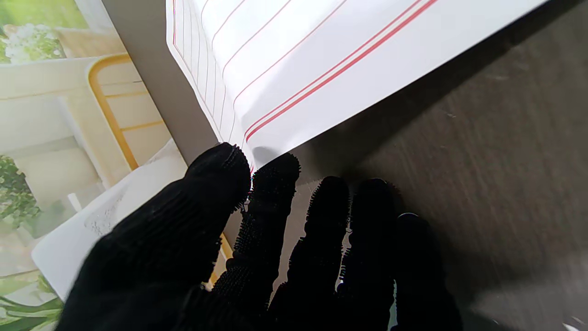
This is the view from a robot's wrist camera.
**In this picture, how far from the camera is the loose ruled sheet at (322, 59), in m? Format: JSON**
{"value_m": 0.10}

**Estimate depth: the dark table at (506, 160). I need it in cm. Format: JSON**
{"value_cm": 7}

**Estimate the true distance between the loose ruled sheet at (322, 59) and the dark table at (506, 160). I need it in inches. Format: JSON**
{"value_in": 3}

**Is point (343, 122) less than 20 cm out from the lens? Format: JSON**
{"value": true}

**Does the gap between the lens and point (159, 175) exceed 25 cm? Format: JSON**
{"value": true}

